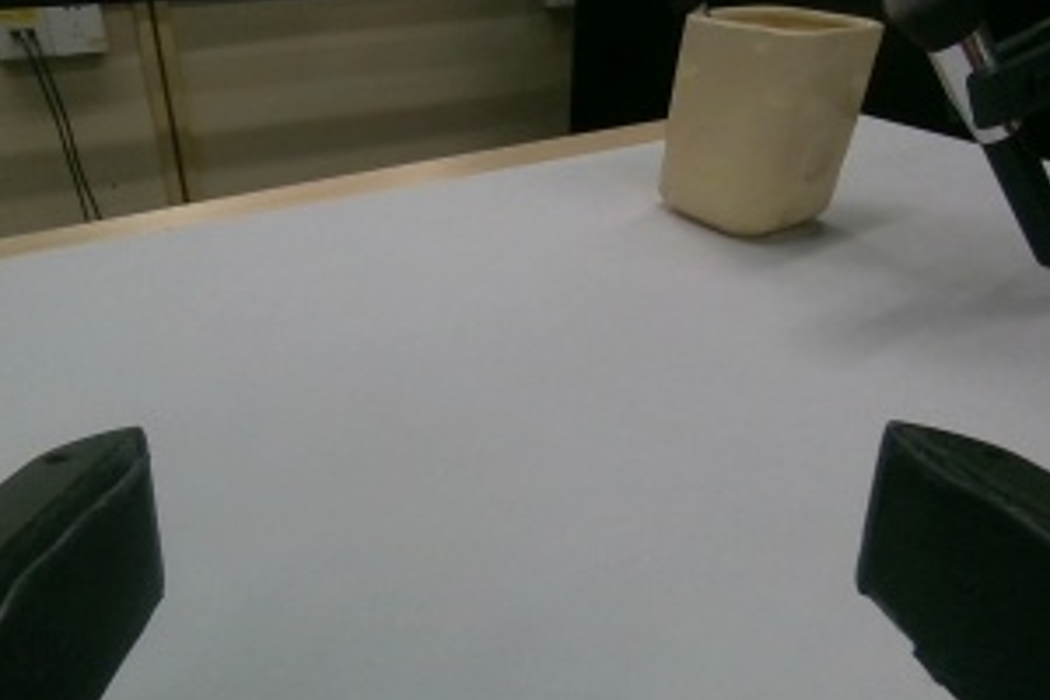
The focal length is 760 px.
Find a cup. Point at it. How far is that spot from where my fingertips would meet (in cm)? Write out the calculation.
Where the fingertips would meet: at (503, 450), depth ~ 11.2 cm
Cup: at (775, 61), depth ~ 37.1 cm
Ahead = object depth - fingertip depth = 37.1 - 11.2 = 25.9 cm
Right of the fingertips ~ 15.9 cm
Down from the fingertips ~ -17.6 cm
Total distance = sqrt(ahead**2 + right**2 + down**2) = sqrt(25.9**2 + 15.9**2 + (-17.6)**2) = 35.1 cm
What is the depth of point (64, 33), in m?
1.248
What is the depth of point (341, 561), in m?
0.224
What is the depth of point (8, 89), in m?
1.252
